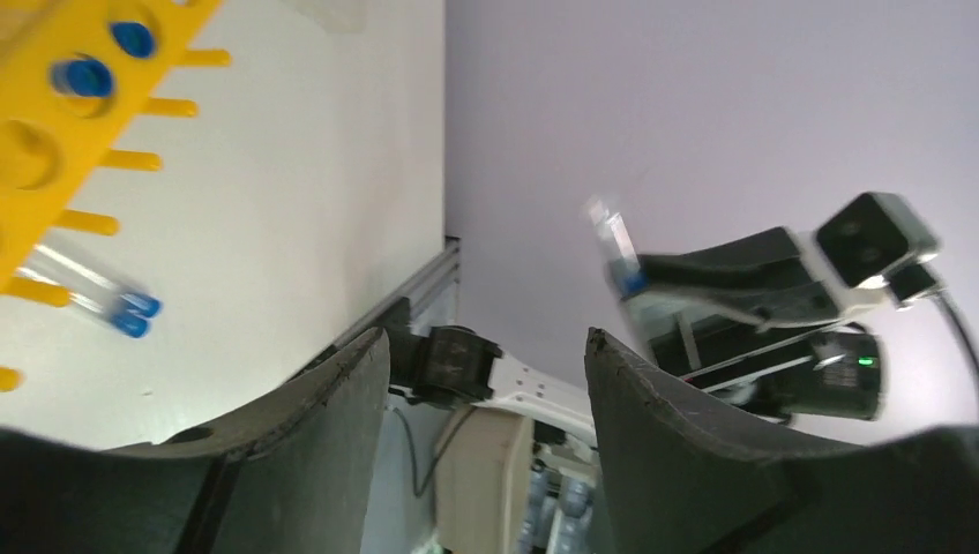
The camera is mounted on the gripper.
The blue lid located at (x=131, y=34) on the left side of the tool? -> yes
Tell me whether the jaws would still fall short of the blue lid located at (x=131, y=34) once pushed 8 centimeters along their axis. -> yes
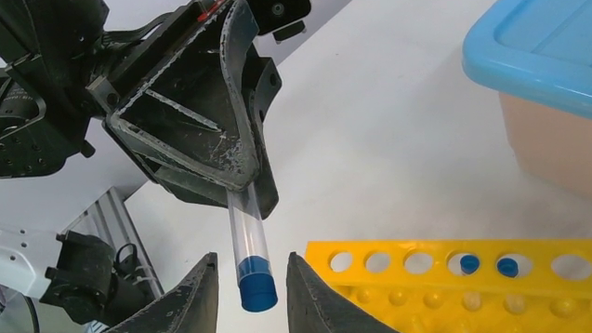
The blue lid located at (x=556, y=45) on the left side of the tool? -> no
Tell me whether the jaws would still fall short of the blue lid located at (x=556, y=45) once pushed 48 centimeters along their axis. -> no
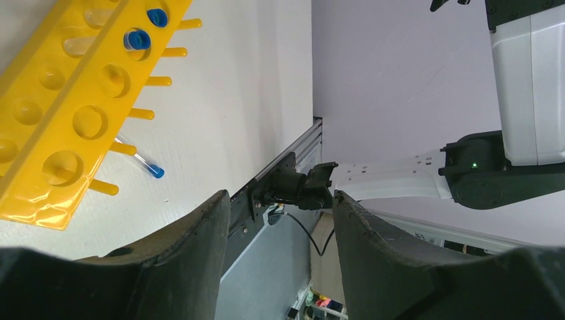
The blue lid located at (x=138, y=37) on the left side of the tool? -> yes
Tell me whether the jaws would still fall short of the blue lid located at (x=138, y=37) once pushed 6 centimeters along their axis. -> yes
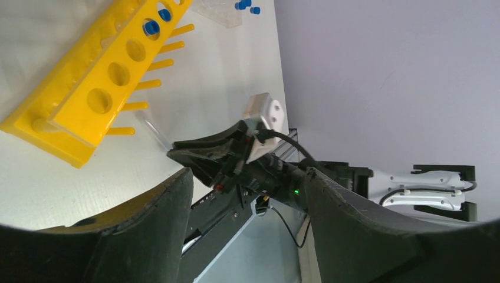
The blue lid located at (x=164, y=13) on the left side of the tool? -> yes
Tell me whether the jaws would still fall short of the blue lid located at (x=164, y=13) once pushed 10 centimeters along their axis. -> yes
